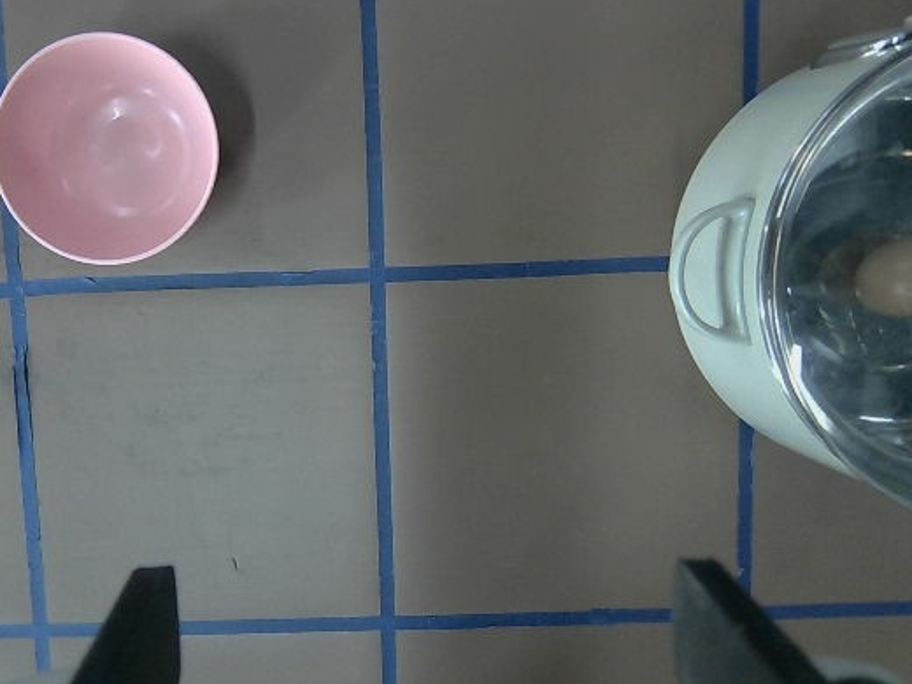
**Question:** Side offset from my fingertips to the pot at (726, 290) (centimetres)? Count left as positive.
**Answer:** -17.7

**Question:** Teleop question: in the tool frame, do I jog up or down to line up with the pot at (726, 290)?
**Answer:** up

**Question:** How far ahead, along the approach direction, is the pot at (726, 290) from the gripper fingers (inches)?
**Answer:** 10.1

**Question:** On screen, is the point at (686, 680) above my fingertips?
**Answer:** no

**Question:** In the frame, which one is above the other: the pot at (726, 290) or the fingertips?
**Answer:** the pot at (726, 290)

